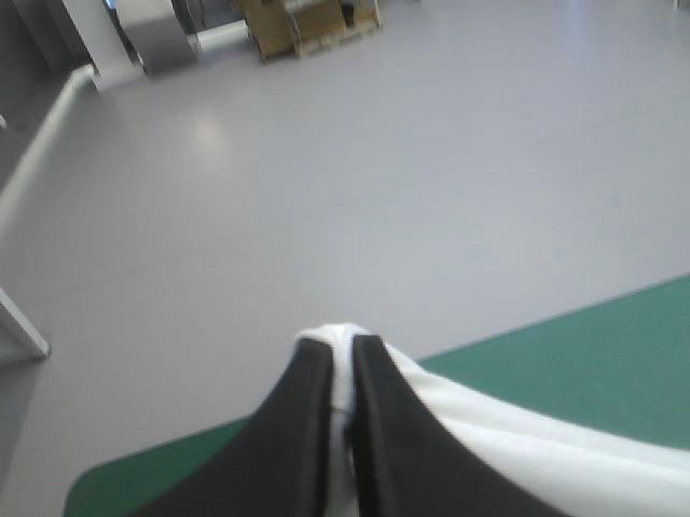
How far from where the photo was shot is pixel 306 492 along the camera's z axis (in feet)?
0.21

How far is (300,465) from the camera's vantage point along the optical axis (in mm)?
69

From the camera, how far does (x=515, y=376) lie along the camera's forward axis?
0.64m

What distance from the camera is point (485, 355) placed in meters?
0.67

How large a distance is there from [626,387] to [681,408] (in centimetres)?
5.4

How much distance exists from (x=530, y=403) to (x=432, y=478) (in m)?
0.60

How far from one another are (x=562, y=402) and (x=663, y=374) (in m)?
0.12

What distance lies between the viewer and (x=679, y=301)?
2.213ft

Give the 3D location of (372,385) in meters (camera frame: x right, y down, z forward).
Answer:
(0.005, 0.026, 0.092)

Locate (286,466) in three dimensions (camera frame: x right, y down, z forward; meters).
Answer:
(-0.007, 0.030, 0.069)

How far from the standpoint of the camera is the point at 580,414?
1.914 ft

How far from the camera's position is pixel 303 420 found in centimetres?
8.1

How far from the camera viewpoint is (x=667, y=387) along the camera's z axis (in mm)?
587

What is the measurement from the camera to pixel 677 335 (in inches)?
25.05

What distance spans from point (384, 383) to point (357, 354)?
13 mm

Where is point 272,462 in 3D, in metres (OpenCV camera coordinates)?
(-0.009, 0.030, 0.070)
